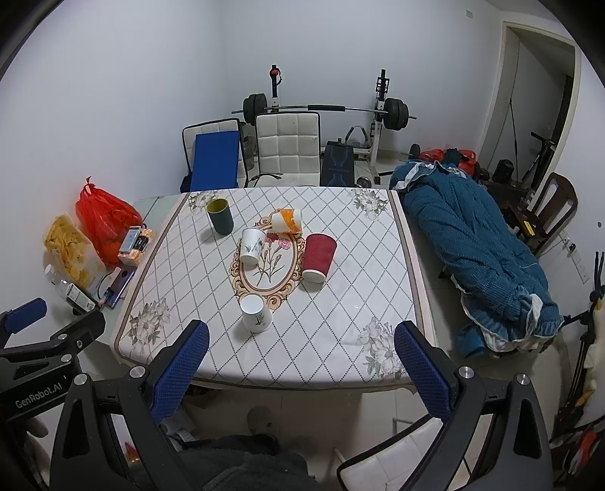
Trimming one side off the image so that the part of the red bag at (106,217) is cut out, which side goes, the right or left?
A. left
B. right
A.
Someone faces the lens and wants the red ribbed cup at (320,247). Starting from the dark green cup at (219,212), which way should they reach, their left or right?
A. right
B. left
B.
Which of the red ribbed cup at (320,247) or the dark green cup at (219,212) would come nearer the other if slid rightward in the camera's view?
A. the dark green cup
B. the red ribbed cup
A.
